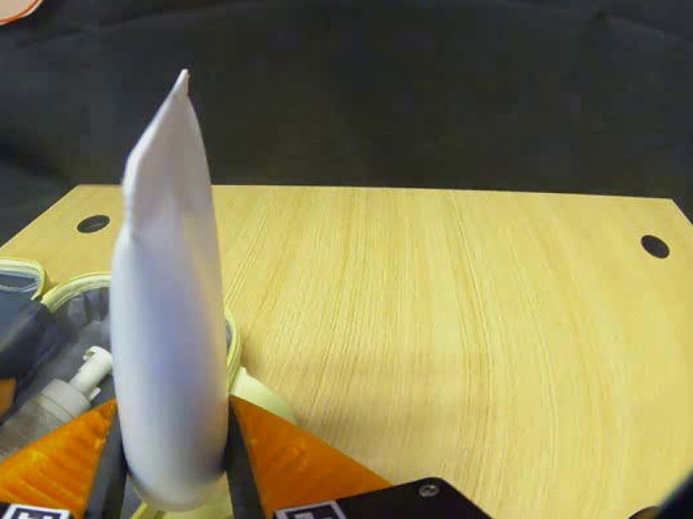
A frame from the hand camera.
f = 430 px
The point at (x=414, y=389) is how far from the camera (centimetres)? Leave out the unit.
35.6

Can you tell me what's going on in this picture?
A gripper with orange fingers is holding a plain white tube upright above an open pouch with pale yellow trim, which has a pump bottle in it, on a table in front of a dark backdrop.

is the point at (x=355, y=221) behind the white tube near (x=167, y=300) depth-wise
(yes/no)
yes

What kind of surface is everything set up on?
A light wood-grain tabletop

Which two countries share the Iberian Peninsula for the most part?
Spain and Portugal cover most of the Iberian Peninsula.

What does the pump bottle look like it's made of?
Translucent plastic

Between the point at (x=149, y=380) and the point at (x=279, y=89), which is further from where the shot was taken?
point at (x=279, y=89)

What's farther from the viewpoint: the point at (x=463, y=342) or the point at (x=141, y=89)?
point at (x=141, y=89)

